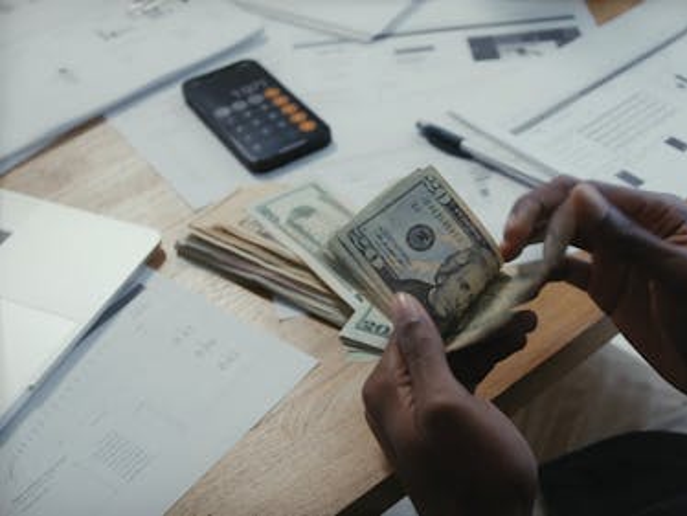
Calculate the distance from the black pen at 473,153 to the dollar bill at 432,258.
A: 0.559 m B: 0.267 m C: 0.128 m
C
please estimate depth for the black pen
A: 1.407 m B: 0.882 m C: 2.244 m
B
Depth of the surface at 89,162 from the viewer?
A: 0.451 m B: 0.880 m
B
